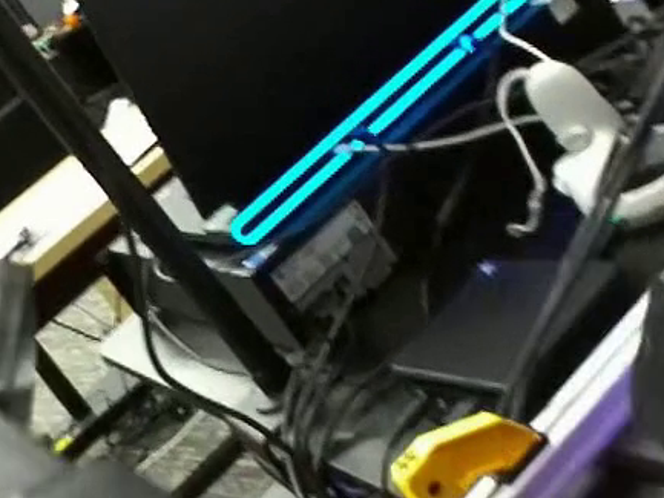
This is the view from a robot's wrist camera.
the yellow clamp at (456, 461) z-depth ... 0.619 meters.
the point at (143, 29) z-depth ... 0.882 meters.
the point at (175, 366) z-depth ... 1.174 meters.
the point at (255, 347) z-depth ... 0.953 meters.
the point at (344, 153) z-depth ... 0.949 meters.
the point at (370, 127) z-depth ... 0.960 meters.
